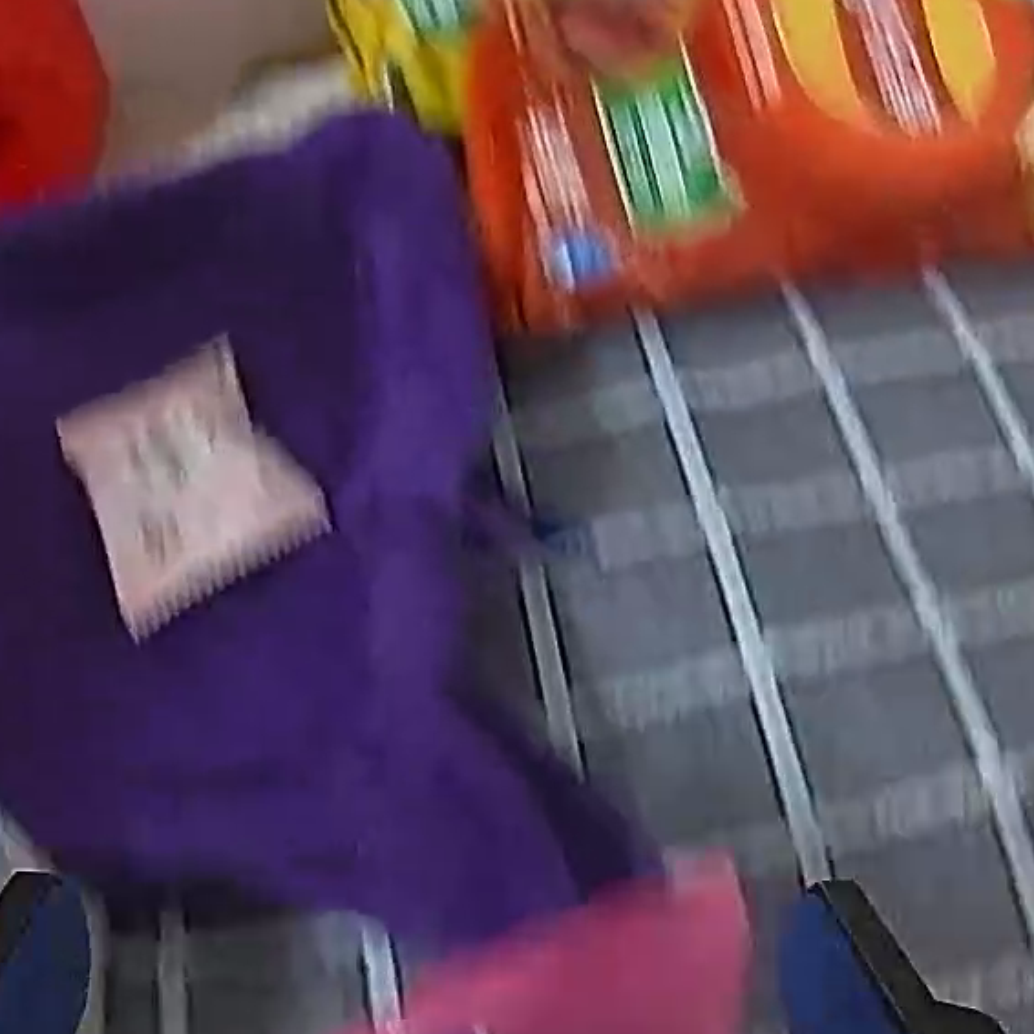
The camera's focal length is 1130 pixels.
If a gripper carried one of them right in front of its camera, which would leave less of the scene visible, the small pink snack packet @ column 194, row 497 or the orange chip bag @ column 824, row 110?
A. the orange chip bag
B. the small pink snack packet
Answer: A.
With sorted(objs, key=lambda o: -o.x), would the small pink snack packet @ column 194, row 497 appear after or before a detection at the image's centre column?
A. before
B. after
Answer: B.
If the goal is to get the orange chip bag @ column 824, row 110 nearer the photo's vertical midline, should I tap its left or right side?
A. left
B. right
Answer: B.
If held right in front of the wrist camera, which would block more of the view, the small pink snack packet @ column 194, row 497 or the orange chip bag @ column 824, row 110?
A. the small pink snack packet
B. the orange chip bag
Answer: B.
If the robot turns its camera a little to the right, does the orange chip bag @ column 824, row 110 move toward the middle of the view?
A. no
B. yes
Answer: B.
